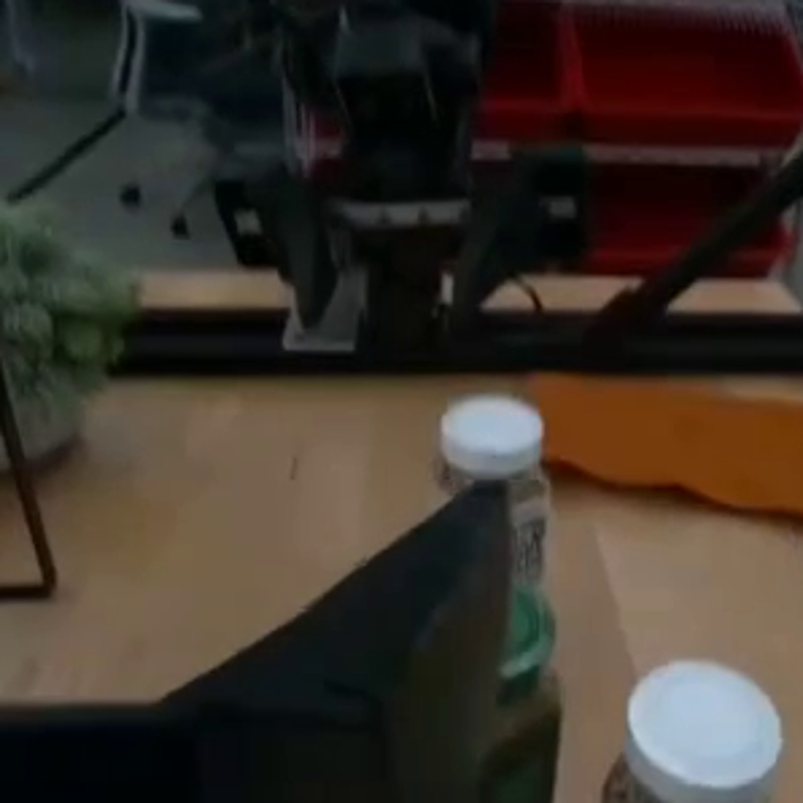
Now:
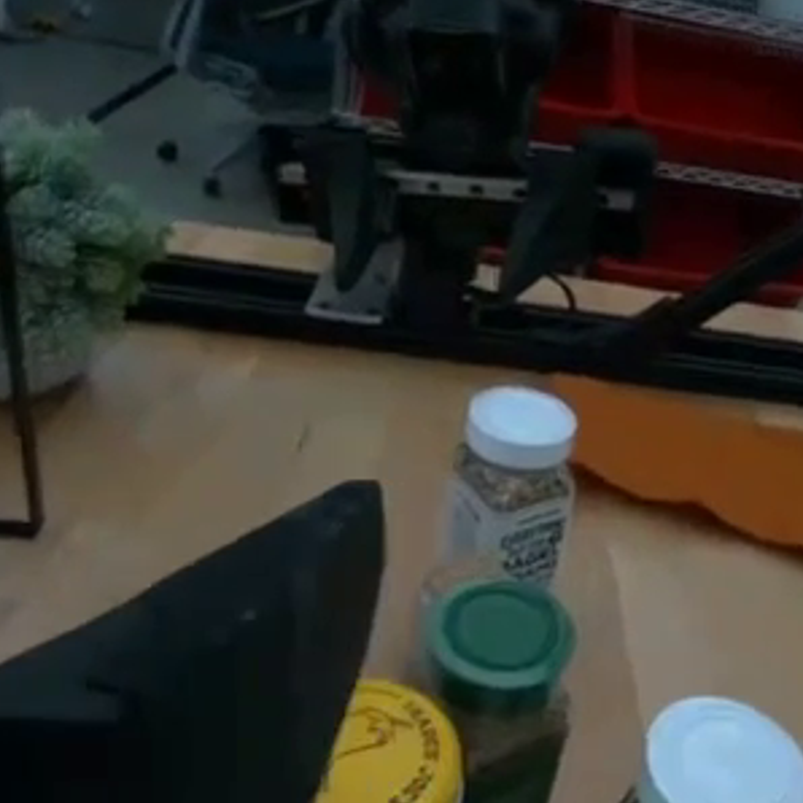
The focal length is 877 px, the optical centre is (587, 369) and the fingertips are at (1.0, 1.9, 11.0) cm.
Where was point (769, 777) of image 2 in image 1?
[741, 728]
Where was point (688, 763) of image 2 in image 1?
[668, 723]
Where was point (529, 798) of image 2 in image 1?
[536, 778]
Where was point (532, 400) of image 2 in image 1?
[499, 408]
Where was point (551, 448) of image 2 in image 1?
[521, 452]
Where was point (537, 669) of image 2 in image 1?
[528, 656]
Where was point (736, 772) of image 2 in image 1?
[712, 725]
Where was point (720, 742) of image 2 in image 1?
[697, 700]
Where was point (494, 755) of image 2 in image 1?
[499, 739]
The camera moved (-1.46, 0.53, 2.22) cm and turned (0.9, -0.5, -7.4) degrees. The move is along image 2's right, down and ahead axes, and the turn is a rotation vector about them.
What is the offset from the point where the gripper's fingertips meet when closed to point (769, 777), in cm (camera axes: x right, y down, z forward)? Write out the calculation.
In image 1: (741, 728)
Lens distortion: small
Without the rotation = (741, 728) rotated by (-0.9, 0.5, 7.4) degrees = (701, 762)
Parallax in x = 701 - 769 = -68 px
Pixels from centre = 701 - 587 = 114 px
Depth = (focal length × move right - pixels from centre × move ahead) / parallax = (877 × (-1.46) - 114 × 2.22) / (-68) = (-1280.42 - 253.08) / (-68) = -1533.5 / (-68) = 22.6 cm
Right of the camera = (x - centre x) × depth / focal length = (769 - 587) × 22.6 / 877 = 4.7 cm
Down from the camera = (y - centre y) × depth / focal length = (777 - 369) × 22.6 / 877 = 10.5 cm
From the fingertips = (right, down, depth) - fingertips = (4.7, 10.5, 22.6) - (1.0, 1.9, 11.0) = (3.7, 8.6, 11.6) cm
Between the fingers? no
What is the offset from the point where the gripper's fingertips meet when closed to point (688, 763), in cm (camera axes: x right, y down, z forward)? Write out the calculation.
In image 1: (668, 723)
Lens distortion: small
Without the rotation = (668, 723) rotated by (-0.9, 0.5, 7.4) degrees = (629, 747)
Parallax in x = 629 - 688 = -59 px
Pixels from centre = 629 - 587 = 42 px
Depth = (focal length × move right - pixels from centre × move ahead) / parallax = (877 × (-1.46) - 42 × 2.22) / (-59) = (-1280.42 - 93.24) / (-59) = -1373.66 / (-59) = 23.3 cm
Right of the camera = (x - centre x) × depth / focal length = (688 - 587) × 23.3 / 877 = 2.7 cm
Down from the camera = (y - centre y) × depth / focal length = (763 - 369) × 23.3 / 877 = 10.5 cm
From the fingertips = (right, down, depth) - fingertips = (2.7, 10.5, 23.3) - (1.0, 1.9, 11.0) = (1.7, 8.6, 12.3) cm
Between the fingers? no
